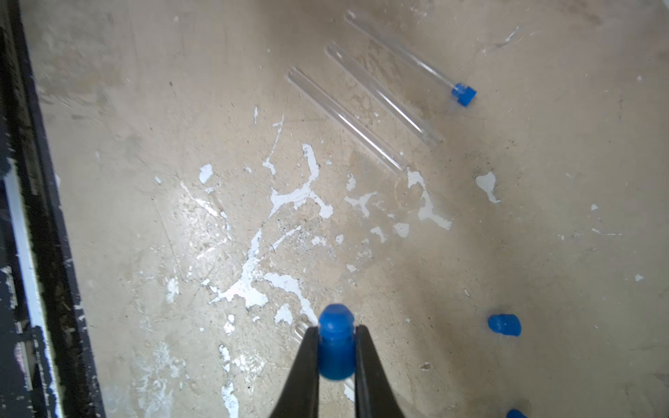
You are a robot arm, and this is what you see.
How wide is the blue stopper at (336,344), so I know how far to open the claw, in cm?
1.3 cm

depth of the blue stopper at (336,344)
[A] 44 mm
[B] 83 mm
[B]

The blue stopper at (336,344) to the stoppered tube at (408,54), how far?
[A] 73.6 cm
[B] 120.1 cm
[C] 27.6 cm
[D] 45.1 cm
[C]

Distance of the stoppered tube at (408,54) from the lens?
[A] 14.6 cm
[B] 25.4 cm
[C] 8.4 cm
[B]

